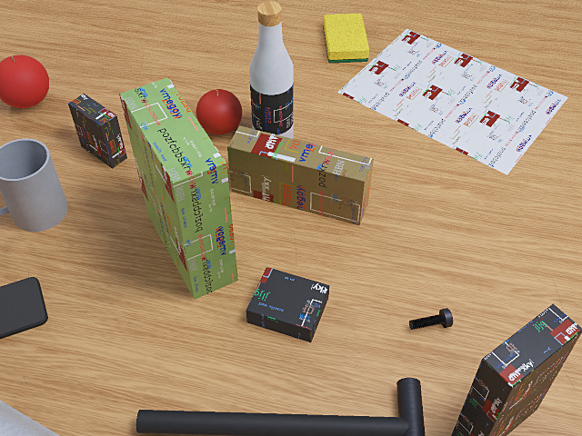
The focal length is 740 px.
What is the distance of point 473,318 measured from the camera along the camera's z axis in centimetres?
90.0

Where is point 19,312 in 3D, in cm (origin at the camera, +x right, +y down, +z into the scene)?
(-33.1, 11.6, 89.7)

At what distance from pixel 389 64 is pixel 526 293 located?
472mm

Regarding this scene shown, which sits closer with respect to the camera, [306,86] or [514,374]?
[514,374]

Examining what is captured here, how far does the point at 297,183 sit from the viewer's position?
0.97m

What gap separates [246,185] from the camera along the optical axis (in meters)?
1.01

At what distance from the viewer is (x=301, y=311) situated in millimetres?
873

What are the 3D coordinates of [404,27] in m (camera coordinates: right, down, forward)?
(0.197, -0.331, 1.277)

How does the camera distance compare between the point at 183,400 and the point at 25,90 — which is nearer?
the point at 183,400

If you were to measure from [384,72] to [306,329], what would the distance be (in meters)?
0.52

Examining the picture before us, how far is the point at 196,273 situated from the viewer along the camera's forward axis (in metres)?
0.88

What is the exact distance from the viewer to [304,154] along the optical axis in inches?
37.56

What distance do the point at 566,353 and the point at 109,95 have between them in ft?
2.58

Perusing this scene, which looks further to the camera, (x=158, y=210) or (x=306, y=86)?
(x=306, y=86)

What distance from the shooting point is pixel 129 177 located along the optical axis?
3.450 ft

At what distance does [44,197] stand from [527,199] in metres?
0.65

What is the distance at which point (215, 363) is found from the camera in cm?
86.1

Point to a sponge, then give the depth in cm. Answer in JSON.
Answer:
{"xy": [346, 38], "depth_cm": 121.6}

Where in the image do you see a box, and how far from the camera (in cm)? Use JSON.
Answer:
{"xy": [300, 174], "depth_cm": 95.7}
